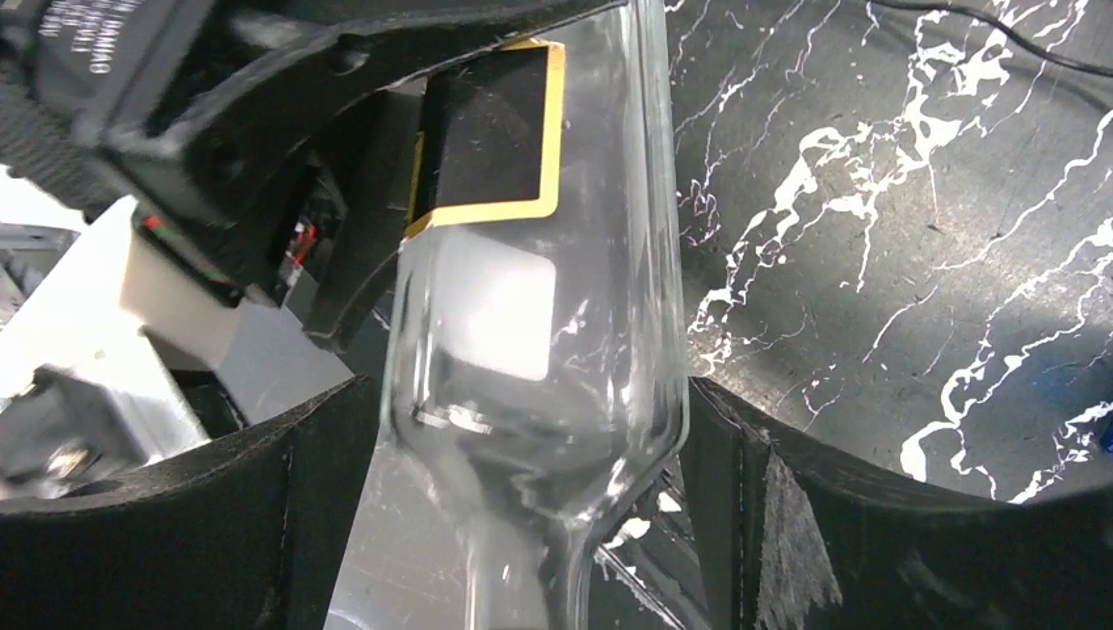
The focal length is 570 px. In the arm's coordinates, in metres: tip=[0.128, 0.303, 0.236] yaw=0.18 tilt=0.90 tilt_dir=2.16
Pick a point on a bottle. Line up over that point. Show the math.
Bottle: at (534, 400)
Going straight down, the gripper lands at: (527, 388)
Gap right in the picture ≈ 0.018 m
Gap up in the picture ≈ 0.004 m
Picture right, in the arm's axes = (cos(yaw), sin(yaw)) = (cos(0.18), sin(0.18)) = (0.984, 0.179)
Picture up, in the arm's axes = (-sin(yaw), cos(yaw)) = (-0.179, 0.984)
Move = gap right * picture right + gap up * picture up = 0.018 * (0.984, 0.179) + 0.004 * (-0.179, 0.984) = (0.017, 0.007) m
Goal = tip + move = (0.128, 0.303) + (0.017, 0.007) = (0.145, 0.310) m
Length of the move = sqrt(0.017^2 + 0.007^2) = 0.018 m
Lined up already (within 0.02 m)? 0.018 < 0.02, so yes
